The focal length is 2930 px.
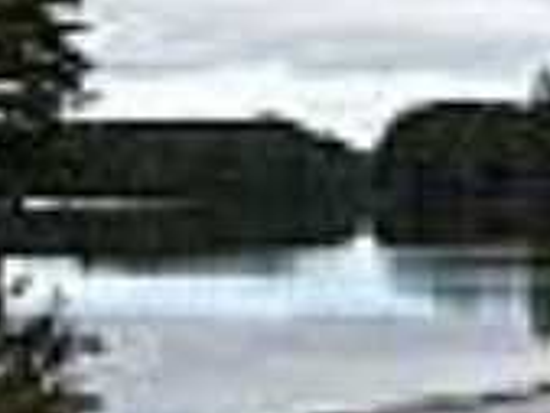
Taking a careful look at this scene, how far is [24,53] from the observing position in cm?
7726

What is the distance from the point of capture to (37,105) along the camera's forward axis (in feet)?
261

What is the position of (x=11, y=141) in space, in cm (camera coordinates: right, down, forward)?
(-703, -174, 7899)

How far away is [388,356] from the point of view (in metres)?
42.9

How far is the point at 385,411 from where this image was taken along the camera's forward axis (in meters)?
17.3

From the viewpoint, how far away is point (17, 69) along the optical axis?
7720 cm

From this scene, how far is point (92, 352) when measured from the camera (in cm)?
4537

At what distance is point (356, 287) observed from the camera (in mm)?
71036

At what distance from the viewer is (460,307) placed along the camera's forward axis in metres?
59.3

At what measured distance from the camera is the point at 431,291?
6763cm
